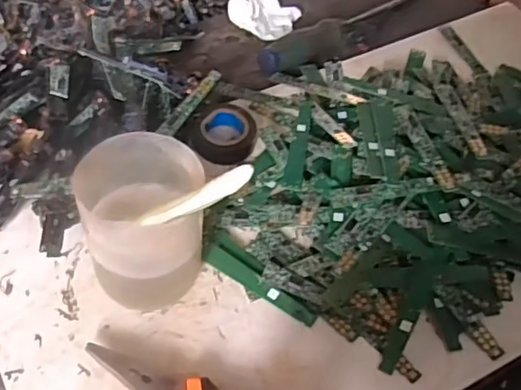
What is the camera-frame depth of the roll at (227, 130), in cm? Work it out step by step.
Opposite edges: (191, 134), (257, 134)
Real size across the line of sight ≈ 5.6 cm
Apparent size = 257 - 191 = 66 px
Focal length ≈ 580 px
Distance = focal length × real size / apparent size = 580 × 5.6 / 66 = 49.2 cm
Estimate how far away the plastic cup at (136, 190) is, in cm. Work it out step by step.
Opposite edges: (137, 131), (137, 310)
Real size across the line of sight ≈ 11.5 cm
Apparent size = 310 - 131 = 179 px
Distance = focal length × real size / apparent size = 580 × 11.5 / 179 = 37.3 cm
